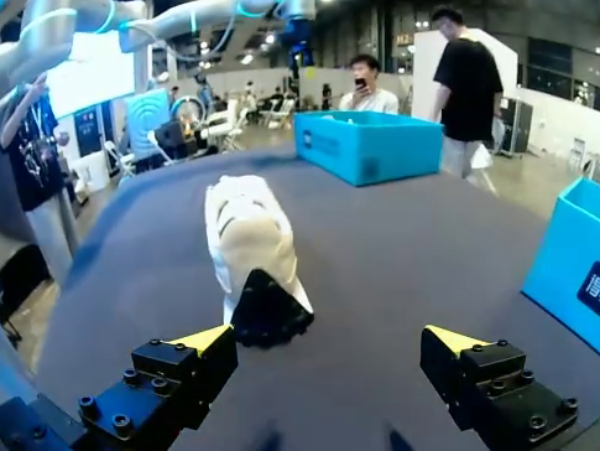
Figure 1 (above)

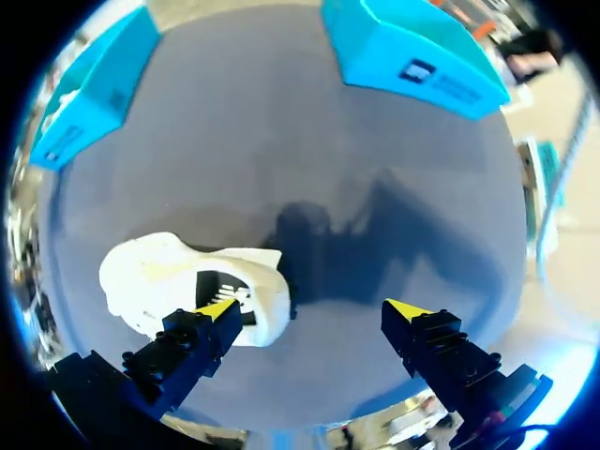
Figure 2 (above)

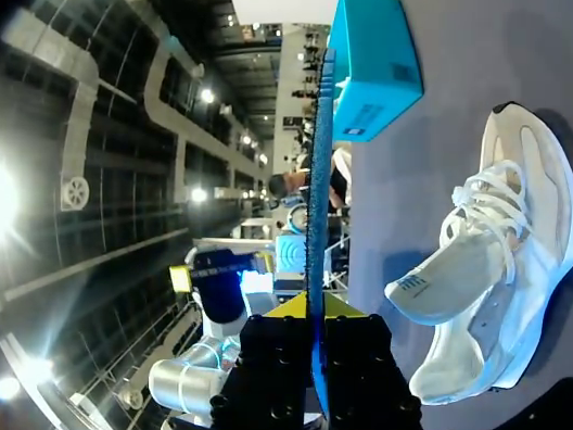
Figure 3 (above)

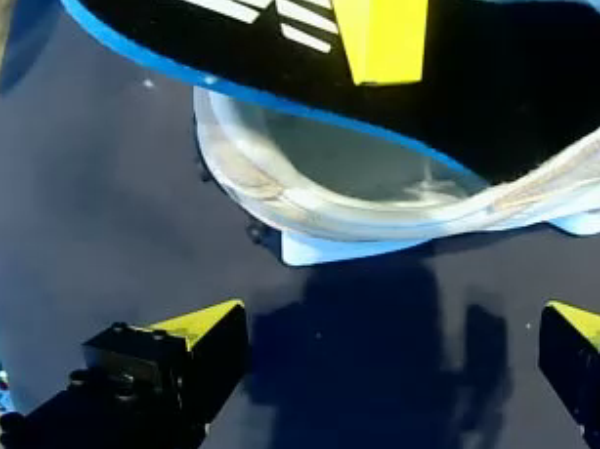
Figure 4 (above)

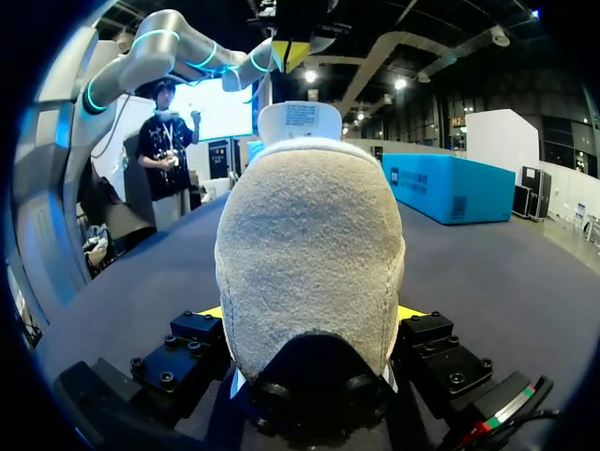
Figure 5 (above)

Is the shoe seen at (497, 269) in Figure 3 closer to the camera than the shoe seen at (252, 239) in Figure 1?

Yep.

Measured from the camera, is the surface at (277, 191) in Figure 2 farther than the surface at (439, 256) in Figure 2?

Nope.

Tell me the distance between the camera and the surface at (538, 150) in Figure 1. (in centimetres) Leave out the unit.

428.5

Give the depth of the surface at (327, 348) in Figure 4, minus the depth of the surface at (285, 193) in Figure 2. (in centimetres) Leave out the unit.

-4.1

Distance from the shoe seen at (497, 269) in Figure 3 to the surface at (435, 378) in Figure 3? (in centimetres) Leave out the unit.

13.4

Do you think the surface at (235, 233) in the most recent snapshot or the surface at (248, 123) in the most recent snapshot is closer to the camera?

surface at (235, 233) in the most recent snapshot

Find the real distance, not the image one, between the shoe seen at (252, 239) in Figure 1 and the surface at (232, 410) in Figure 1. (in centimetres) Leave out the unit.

14.6

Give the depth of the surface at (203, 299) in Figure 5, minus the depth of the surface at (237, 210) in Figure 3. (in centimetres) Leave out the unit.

-727.4

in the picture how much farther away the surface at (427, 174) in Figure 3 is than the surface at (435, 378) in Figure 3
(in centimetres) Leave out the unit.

19.7

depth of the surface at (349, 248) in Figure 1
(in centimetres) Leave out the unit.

37.1

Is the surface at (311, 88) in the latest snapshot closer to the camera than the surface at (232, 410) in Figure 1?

Nope.

